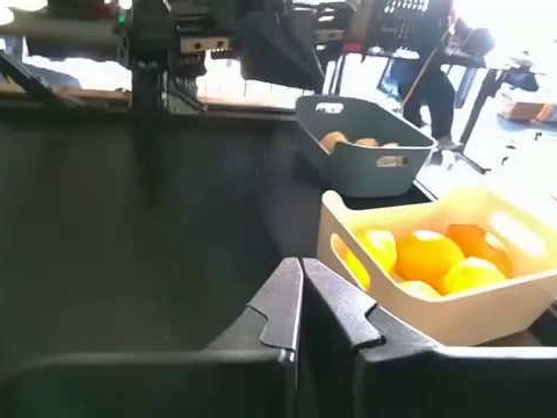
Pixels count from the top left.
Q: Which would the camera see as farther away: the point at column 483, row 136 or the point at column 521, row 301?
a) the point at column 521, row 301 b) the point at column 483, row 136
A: b) the point at column 483, row 136
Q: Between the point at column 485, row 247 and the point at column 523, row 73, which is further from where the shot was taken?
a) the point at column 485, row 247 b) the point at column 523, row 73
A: b) the point at column 523, row 73
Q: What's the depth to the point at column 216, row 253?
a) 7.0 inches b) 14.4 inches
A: b) 14.4 inches
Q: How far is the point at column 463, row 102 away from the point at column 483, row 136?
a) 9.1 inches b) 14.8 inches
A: b) 14.8 inches
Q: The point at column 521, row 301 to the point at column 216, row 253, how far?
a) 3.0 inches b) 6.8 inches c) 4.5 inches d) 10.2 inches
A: d) 10.2 inches
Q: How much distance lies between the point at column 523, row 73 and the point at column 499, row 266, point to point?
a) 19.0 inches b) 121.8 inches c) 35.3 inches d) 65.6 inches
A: b) 121.8 inches
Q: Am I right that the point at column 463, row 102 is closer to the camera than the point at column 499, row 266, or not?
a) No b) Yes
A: a) No
